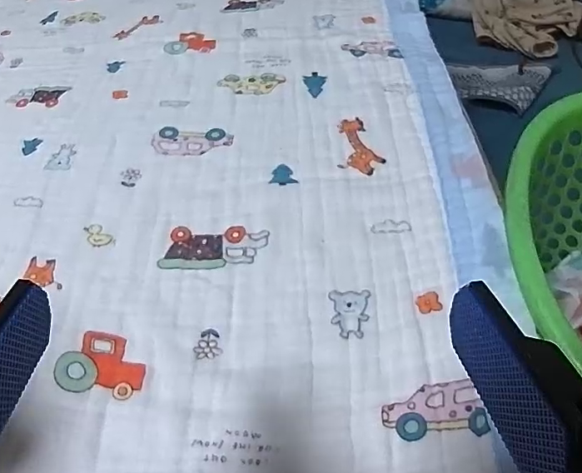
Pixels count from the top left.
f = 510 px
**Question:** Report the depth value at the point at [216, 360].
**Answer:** about 22.6 centimeters

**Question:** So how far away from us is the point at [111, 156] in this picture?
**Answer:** about 31.6 centimeters

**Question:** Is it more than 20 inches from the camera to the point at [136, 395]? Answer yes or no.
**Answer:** no

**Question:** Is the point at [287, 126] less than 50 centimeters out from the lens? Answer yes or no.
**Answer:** yes

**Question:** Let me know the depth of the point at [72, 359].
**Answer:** about 22.4 centimeters

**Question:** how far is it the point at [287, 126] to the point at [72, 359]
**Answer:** about 19.6 centimeters

